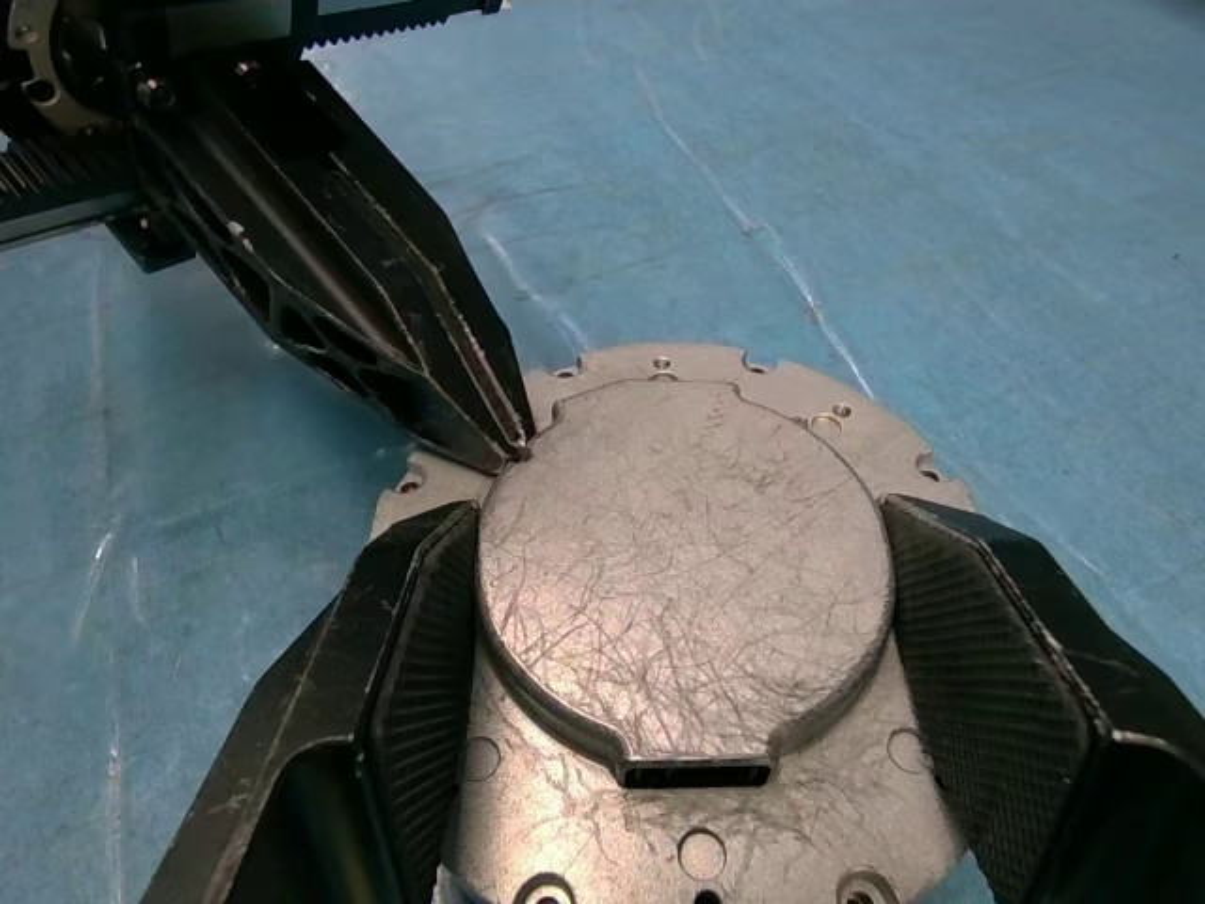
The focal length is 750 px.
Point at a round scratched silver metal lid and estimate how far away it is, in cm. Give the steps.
Pixel: (688, 569)
Edges: (531, 453), (838, 712)
Apparent size = √((838 − 531)² + (712 − 453)²) = 402 px
Actual size ≈ 5.1 cm
Depth = focal length × actual size / apparent size = 750 × 5.1 / 402 = 9.5 cm
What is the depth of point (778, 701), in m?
0.08
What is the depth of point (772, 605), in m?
0.09
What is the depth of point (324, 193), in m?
0.11
